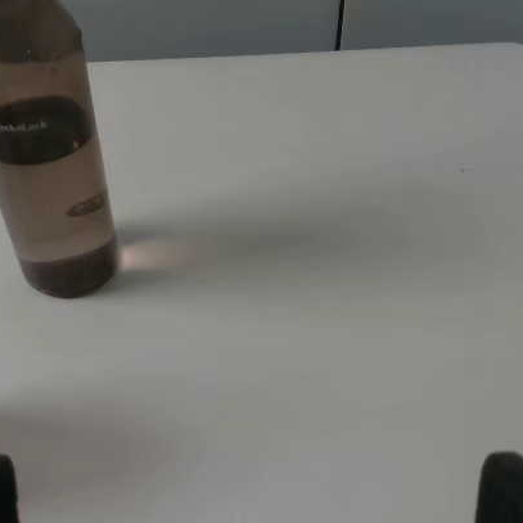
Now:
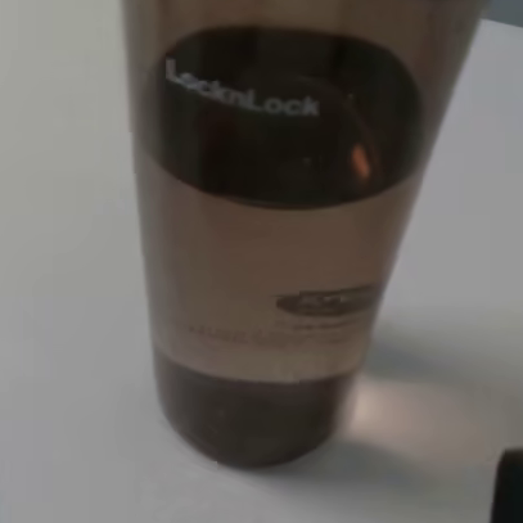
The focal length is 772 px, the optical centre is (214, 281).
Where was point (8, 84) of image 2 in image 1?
out of view
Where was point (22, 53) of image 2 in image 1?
out of view
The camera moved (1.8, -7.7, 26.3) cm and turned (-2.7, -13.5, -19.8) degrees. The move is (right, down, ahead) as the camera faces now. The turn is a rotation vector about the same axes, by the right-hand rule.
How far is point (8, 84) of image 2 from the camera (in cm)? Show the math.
In image 1: out of view, so can't triangulate
Depth by eye ≈ 34.6 cm
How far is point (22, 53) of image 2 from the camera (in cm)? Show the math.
In image 1: out of view, so can't triangulate
Depth by eye ≈ 36.0 cm
